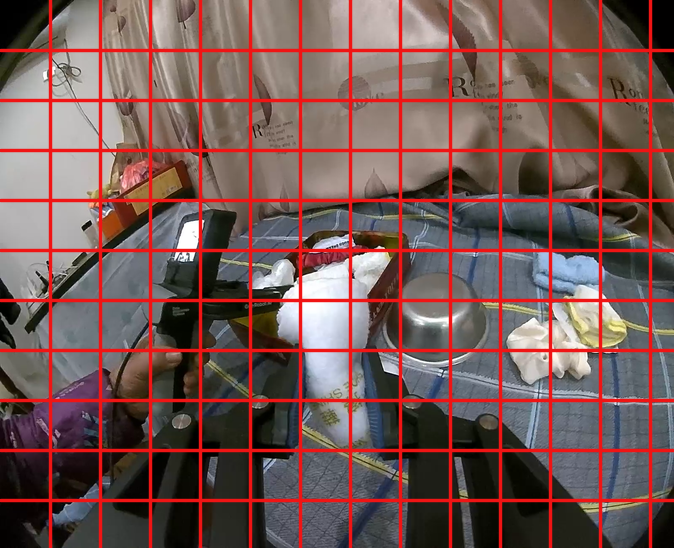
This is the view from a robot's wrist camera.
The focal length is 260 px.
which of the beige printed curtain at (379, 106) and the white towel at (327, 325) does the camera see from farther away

beige printed curtain

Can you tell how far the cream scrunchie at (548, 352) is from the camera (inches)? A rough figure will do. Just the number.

7

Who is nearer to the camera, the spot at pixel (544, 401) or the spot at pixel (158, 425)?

spot at pixel (544, 401)

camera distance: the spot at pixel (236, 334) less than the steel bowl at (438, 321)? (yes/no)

no

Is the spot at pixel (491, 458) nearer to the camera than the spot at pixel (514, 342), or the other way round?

spot at pixel (491, 458)

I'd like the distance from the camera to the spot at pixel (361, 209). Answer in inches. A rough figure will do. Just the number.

22

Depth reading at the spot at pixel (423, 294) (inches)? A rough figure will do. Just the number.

11

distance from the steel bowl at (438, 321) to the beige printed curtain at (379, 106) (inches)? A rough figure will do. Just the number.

17

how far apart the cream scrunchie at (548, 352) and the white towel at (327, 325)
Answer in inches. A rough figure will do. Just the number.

8

